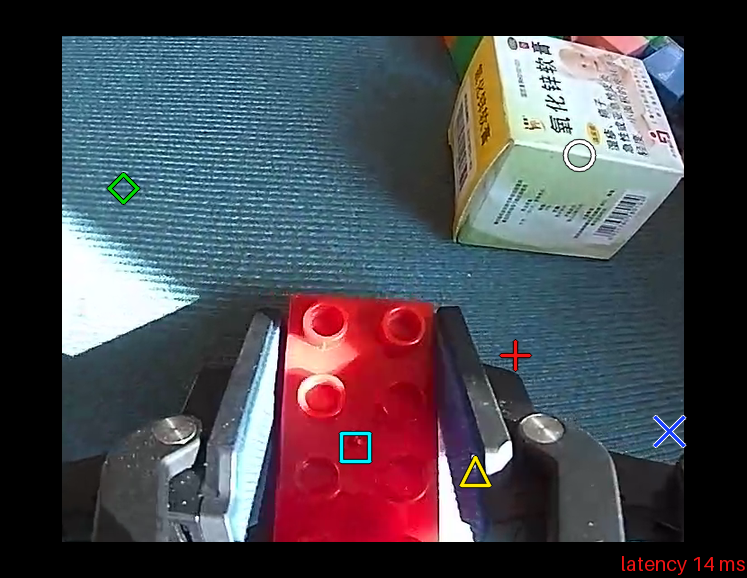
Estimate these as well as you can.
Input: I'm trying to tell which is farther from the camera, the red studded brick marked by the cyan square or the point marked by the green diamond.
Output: The point marked by the green diamond
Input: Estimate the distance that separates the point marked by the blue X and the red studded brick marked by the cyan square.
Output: About 8.8 centimeters
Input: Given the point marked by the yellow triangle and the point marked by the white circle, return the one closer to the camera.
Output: The point marked by the yellow triangle
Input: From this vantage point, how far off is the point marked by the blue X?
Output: About 13.2 centimeters
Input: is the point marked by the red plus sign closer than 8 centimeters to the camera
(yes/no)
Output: No
